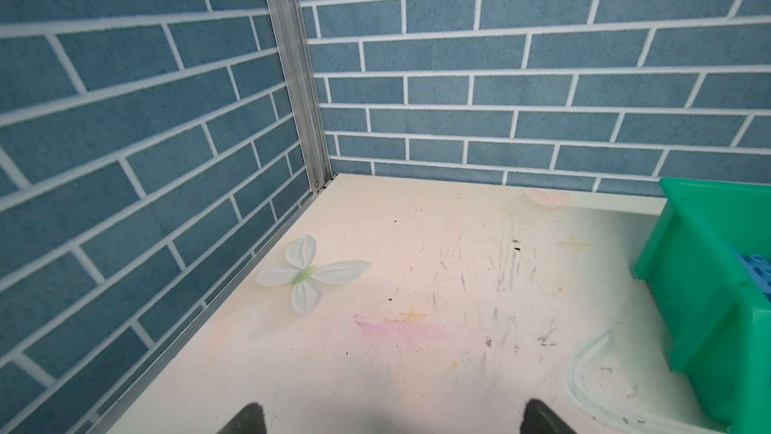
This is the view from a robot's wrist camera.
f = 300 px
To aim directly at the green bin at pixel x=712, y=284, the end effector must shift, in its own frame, down.
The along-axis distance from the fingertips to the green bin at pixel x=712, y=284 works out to 0.10 meters.
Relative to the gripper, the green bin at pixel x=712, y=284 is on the right.
